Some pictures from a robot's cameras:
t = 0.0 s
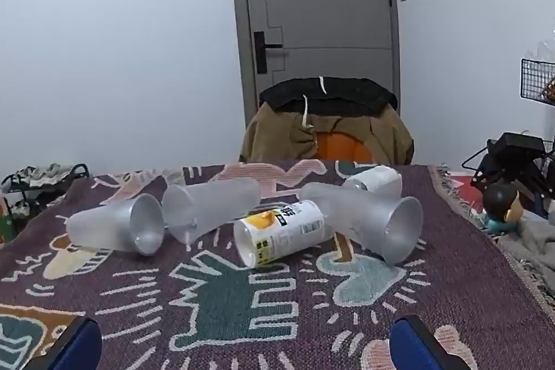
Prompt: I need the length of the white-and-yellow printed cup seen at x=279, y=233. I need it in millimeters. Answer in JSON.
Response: {"result_mm": 118}

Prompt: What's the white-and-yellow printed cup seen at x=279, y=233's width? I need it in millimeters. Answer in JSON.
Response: {"result_mm": 60}

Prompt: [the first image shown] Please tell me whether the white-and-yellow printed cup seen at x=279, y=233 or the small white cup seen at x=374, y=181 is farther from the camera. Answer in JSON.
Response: {"result": "small white cup"}

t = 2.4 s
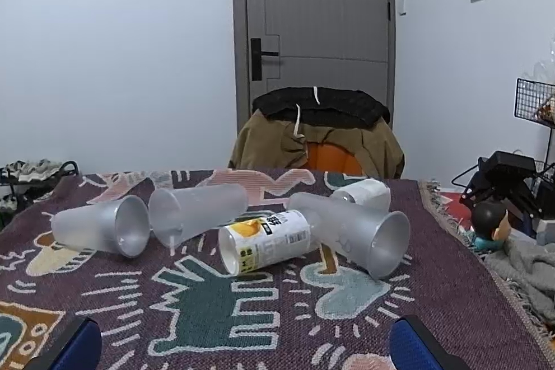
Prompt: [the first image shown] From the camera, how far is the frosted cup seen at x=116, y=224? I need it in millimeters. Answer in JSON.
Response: {"result_mm": 452}

